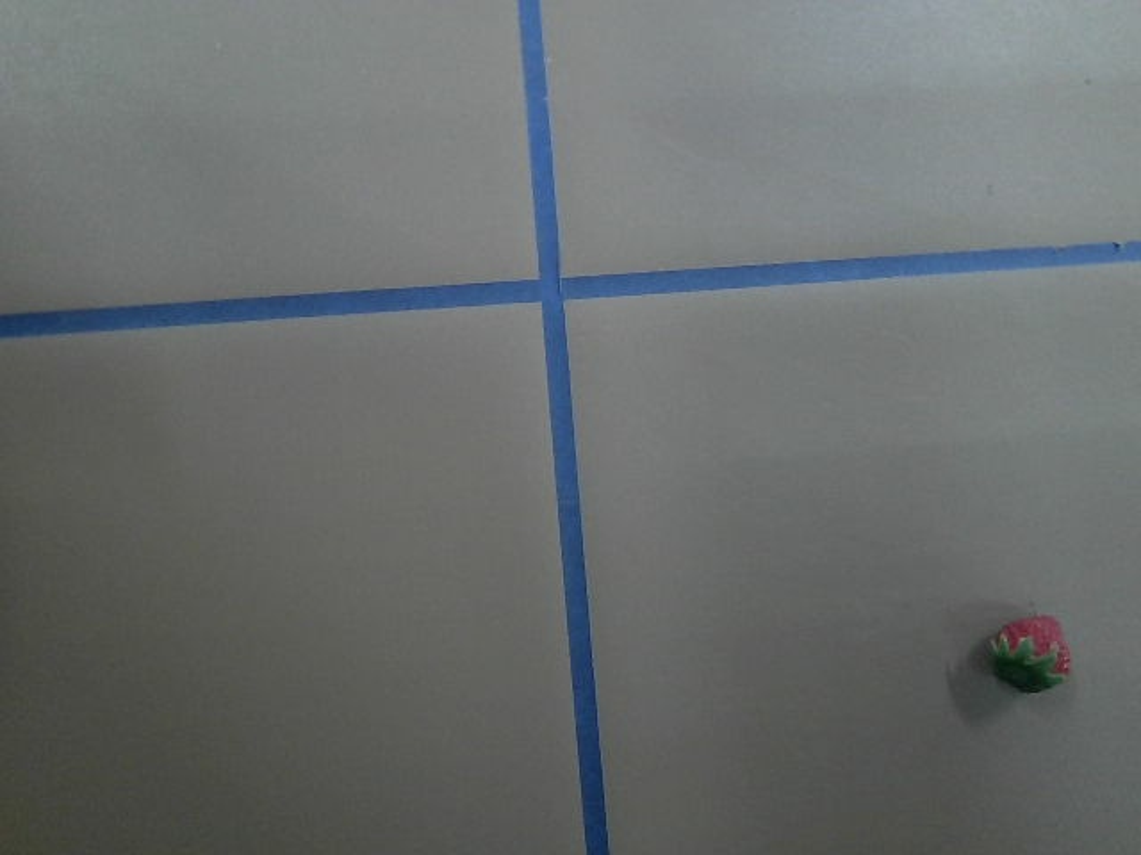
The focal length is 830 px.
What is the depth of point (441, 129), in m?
0.36
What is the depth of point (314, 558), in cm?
35.1
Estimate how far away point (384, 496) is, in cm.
35.4
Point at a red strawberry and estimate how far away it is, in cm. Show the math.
Location: (1031, 651)
Edges: (1021, 619), (1039, 689)
Apparent span = sqrt((1039 - 1021)^2 + (689 - 619)^2) = 72 px
Physical span ≈ 3.0 cm
Distance = focal length * physical span / apparent span = 830 * 3.0 / 72 = 34.6 cm
